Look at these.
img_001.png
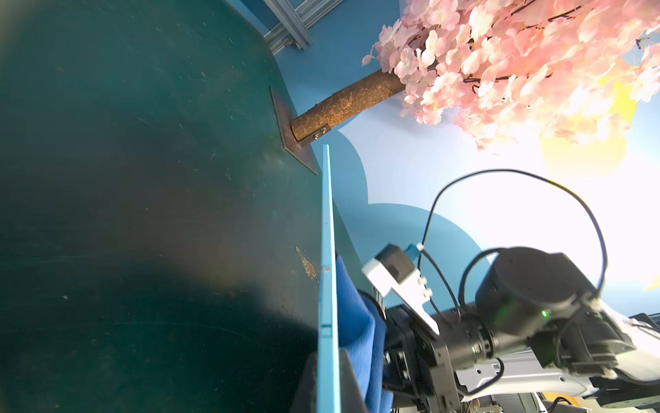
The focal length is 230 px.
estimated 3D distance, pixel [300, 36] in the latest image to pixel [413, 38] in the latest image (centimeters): 27
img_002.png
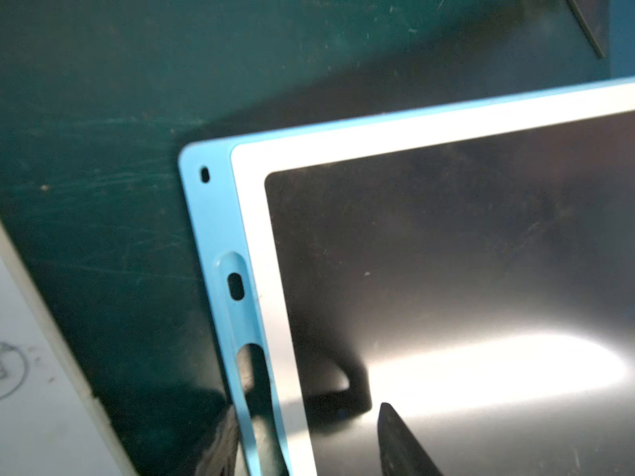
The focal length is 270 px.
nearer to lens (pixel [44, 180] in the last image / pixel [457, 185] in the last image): pixel [44, 180] in the last image
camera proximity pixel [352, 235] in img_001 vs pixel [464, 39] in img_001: pixel [464, 39] in img_001
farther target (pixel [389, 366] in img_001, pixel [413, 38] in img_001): pixel [413, 38] in img_001
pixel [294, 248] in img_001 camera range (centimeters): 35
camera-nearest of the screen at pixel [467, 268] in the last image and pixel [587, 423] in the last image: screen at pixel [467, 268] in the last image
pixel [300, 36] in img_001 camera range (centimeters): 53
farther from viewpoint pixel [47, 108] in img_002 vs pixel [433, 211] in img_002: pixel [433, 211] in img_002
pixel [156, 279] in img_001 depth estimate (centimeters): 16
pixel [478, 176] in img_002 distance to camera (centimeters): 10
